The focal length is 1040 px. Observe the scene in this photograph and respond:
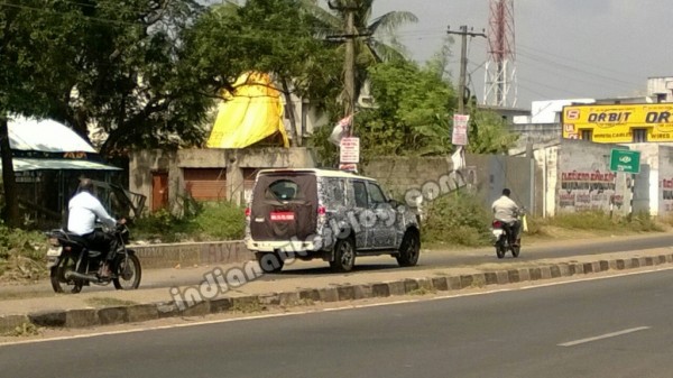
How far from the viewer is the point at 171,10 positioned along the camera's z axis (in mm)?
30453

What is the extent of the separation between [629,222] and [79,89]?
22657 mm

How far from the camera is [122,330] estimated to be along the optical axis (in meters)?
12.1

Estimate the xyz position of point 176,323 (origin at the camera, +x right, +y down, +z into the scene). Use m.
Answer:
(-1.98, 1.67, 12.84)

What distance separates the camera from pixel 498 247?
25.4 m

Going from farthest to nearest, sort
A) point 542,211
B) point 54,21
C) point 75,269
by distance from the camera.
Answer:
point 542,211, point 54,21, point 75,269

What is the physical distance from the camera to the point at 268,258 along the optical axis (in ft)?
67.9

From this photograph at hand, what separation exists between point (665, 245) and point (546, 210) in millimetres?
6905

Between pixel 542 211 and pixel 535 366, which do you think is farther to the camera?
pixel 542 211

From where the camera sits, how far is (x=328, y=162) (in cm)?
3856

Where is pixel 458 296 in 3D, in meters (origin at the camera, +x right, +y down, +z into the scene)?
(1.99, 1.76, 17.00)

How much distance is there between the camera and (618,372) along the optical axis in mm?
9766

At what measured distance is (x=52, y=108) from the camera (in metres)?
25.7

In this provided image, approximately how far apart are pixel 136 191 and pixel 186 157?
8.11ft

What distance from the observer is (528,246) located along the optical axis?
31875 millimetres

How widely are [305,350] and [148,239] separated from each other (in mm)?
14909

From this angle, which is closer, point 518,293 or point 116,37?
point 518,293

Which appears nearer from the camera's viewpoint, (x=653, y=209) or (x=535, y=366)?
(x=535, y=366)

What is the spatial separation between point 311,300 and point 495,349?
4.58 meters

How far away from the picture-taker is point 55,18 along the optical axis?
24859 millimetres

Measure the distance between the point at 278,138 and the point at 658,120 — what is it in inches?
1082

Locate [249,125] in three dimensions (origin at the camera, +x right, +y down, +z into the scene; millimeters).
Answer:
(-4252, -3127, 50750)

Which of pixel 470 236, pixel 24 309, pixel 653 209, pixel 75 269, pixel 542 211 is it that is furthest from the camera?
pixel 653 209
